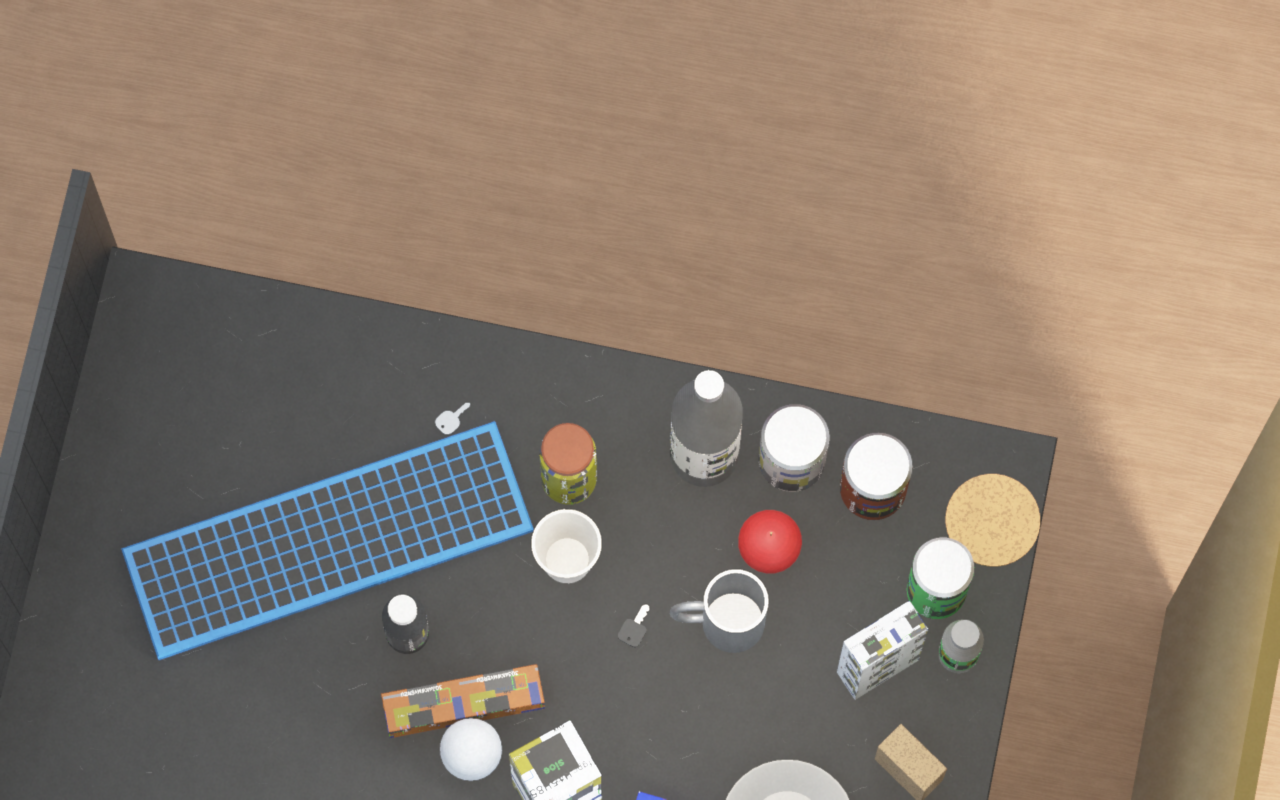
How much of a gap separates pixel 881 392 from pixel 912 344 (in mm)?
75

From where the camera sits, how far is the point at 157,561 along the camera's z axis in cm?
518.6

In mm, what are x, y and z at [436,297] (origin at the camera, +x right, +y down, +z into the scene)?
(-261, -131, 6064)

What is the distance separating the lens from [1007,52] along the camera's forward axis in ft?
20.178

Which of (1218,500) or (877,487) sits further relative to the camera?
(1218,500)

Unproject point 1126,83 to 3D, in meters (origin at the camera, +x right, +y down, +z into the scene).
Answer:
(0.632, -0.411, 6.140)

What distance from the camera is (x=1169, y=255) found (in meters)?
6.082

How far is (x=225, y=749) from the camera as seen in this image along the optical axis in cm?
514.8

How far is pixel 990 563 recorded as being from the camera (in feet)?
17.057

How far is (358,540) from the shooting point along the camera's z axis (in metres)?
5.189

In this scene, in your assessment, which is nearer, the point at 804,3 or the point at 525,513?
the point at 525,513

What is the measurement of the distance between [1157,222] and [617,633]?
1243 mm

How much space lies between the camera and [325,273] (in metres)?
6.072

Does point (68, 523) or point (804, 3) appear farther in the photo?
point (804, 3)

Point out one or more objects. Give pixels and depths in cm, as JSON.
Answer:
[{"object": "ball", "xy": [470, 749], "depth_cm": 508.2}, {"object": "key", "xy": [450, 420], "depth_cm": 523.8}]

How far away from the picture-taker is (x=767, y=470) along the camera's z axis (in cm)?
517.8

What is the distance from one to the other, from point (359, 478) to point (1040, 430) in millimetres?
1158

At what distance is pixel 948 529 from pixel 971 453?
0.091 meters
